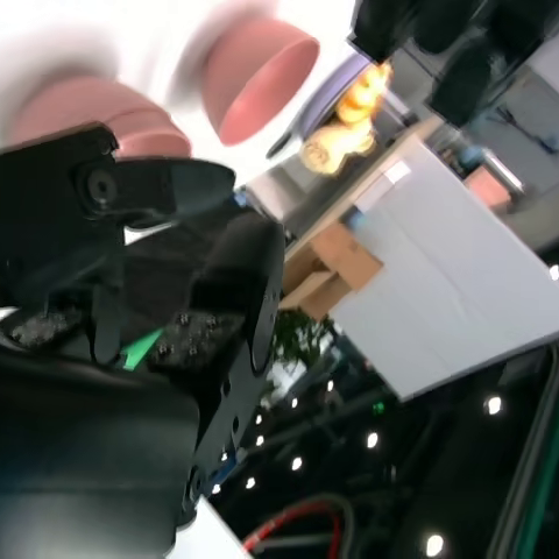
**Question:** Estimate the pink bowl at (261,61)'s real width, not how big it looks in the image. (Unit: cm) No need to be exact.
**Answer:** 10 cm

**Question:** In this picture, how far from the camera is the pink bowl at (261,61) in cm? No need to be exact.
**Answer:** 36 cm

